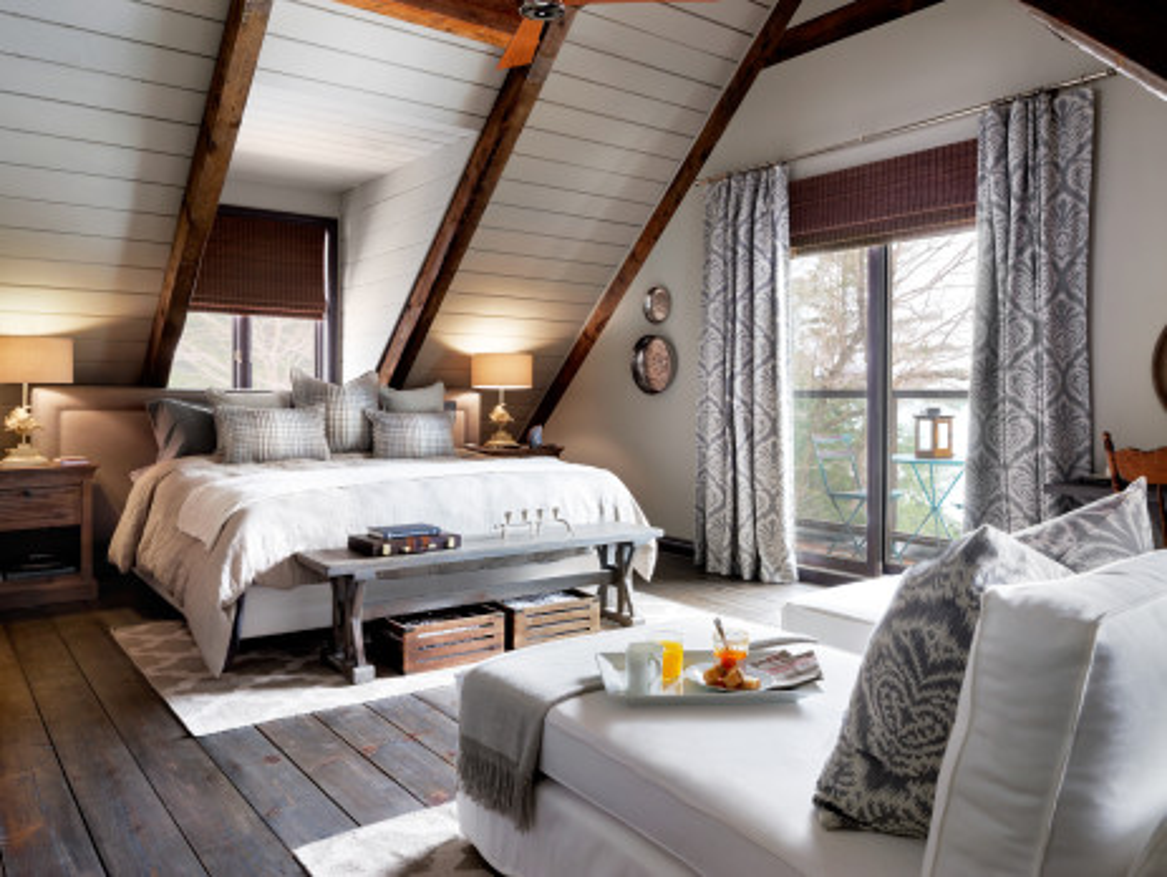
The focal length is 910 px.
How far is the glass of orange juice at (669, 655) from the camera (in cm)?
191.5
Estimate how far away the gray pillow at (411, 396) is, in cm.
544.5
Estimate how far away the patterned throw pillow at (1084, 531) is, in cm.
158.9
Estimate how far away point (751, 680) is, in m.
1.87
